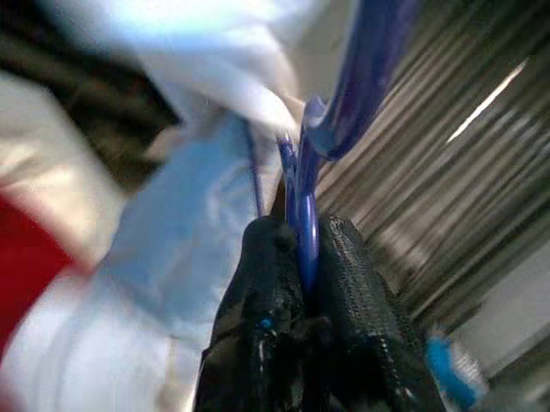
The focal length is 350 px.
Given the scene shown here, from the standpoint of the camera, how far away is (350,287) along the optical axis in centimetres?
6.4

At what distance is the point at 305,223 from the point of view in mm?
76

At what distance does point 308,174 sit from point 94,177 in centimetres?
87.5

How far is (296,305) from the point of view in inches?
2.47

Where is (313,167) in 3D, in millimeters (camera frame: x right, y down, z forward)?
(8, -7, 72)

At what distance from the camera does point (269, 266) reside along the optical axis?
6.7 centimetres

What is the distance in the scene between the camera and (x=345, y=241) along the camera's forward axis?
2.98 inches

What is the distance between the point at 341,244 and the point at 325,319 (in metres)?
0.019

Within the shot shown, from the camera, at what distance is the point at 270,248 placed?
0.234ft

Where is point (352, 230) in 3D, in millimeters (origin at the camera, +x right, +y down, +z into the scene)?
(18, 7, 81)

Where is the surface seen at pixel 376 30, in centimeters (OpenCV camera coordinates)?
(1.7, -2.8, 5.6)

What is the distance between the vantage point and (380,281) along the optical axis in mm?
68

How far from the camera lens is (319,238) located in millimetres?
77

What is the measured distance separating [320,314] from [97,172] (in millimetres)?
908

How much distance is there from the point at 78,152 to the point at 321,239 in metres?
0.915

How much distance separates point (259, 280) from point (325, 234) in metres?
0.021

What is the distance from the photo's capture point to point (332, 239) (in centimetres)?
7.6
